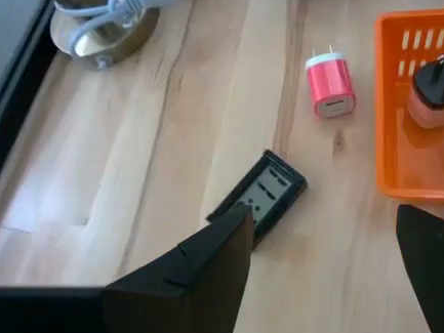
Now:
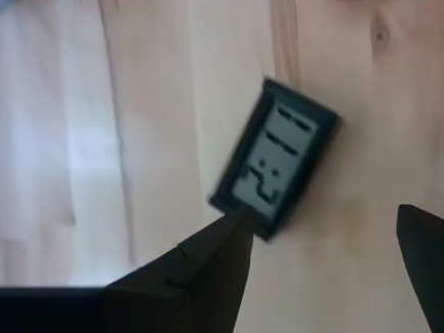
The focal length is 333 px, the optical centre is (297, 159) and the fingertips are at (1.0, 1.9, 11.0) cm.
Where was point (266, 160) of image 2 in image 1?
[253, 199]
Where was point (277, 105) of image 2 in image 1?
[269, 166]
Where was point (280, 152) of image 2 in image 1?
[264, 195]
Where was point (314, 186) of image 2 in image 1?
[281, 223]
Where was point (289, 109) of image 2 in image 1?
[276, 171]
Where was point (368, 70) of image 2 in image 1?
[329, 161]
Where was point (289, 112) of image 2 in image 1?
[276, 172]
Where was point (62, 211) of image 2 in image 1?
[78, 215]
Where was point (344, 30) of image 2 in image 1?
[318, 135]
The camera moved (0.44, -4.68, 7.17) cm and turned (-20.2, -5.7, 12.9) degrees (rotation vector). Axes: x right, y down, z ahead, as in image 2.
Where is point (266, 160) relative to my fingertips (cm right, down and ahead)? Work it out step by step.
Match in image 1: (253, 199)
Lens distortion: small
Without the rotation = (253, 199) rotated by (20.2, 5.7, -12.9) degrees = (283, 86)
Shift in y = 86 - 160 = -74 px
Pixels from centre = 86 - 159 = -73 px
Depth = (focal length * move down - pixels from centre * move ahead) / shift = (333 * (-4.68) - (-73) * 7.17) / (-74) = (-1558.44 - (-523.41)) / (-74) = -1035.03 / (-74) = 14.0 cm
Right of the camera = (x - centre x) * depth / focal length = (266 - 297) * 14.0 / 333 = -1.3 cm
Down from the camera = (y - centre y) * depth / focal length = (160 - 159) * 14.0 / 333 = 0.0 cm
From the fingertips = (right, down, depth) - fingertips = (-1.3, 0.0, 14.0) - (1.0, 1.9, 11.0) = (-2.3, -1.9, 3.0) cm
Is that point where the fingertips would close? no
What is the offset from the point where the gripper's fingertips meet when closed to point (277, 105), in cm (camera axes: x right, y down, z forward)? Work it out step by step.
Match in image 1: (269, 166)
Lens distortion: small
Without the rotation = (269, 166) rotated by (20.2, 5.7, -12.9) degrees = (290, 48)
Shift in y = 48 - 105 = -57 px
Pixels from centre = 48 - 159 = -111 px
Depth = (focal length * move down - pixels from centre * move ahead) / shift = (333 * (-4.68) - (-111) * 7.17) / (-57) = (-1558.44 - (-795.87)) / (-57) = -762.57 / (-57) = 13.4 cm
Right of the camera = (x - centre x) * depth / focal length = (277 - 297) * 13.4 / 333 = -0.8 cm
Down from the camera = (y - centre y) * depth / focal length = (105 - 159) * 13.4 / 333 = -2.2 cm
From the fingertips = (right, down, depth) - fingertips = (-0.8, -2.2, 13.4) - (1.0, 1.9, 11.0) = (-1.8, -4.1, 2.4) cm
Is that point where the fingertips would close? no
